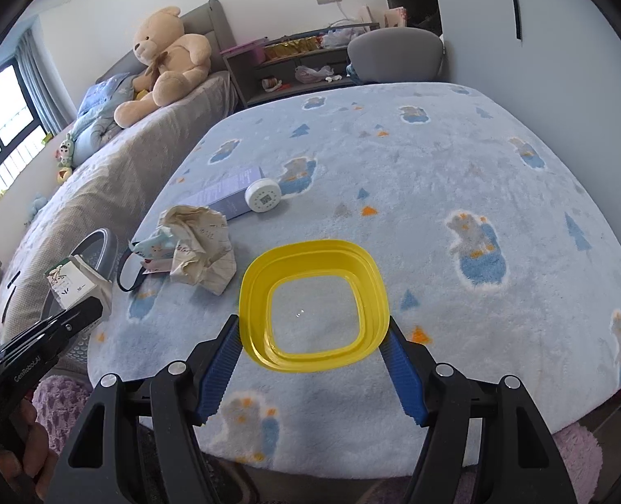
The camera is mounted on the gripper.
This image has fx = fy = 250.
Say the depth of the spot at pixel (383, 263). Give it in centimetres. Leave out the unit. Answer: 20.0
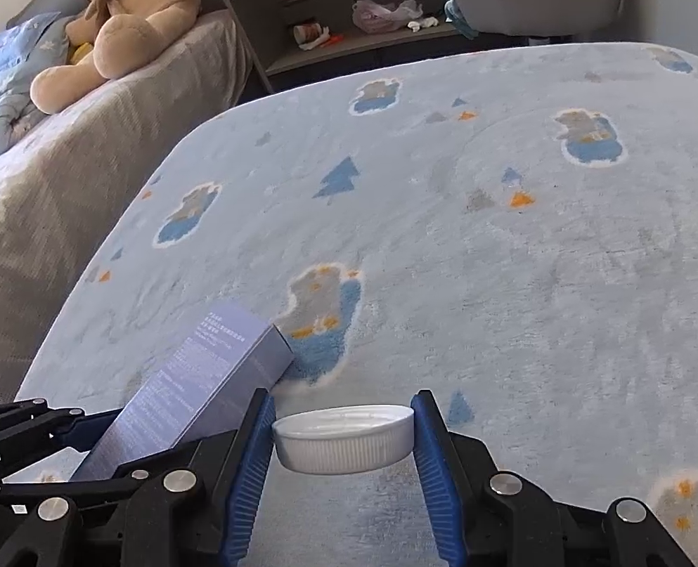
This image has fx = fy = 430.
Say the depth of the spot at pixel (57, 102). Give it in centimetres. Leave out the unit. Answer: 110.7
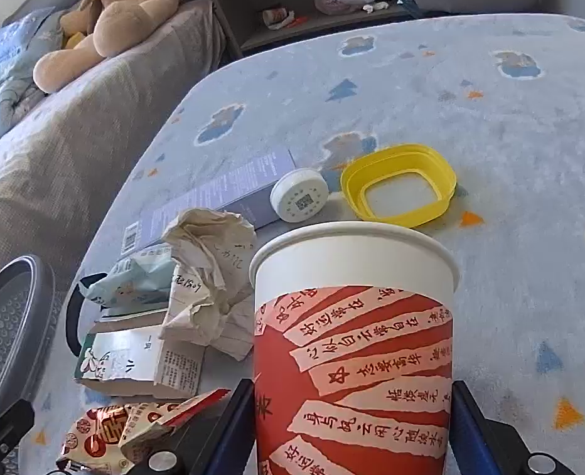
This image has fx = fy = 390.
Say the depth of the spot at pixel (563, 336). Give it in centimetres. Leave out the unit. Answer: 15.1
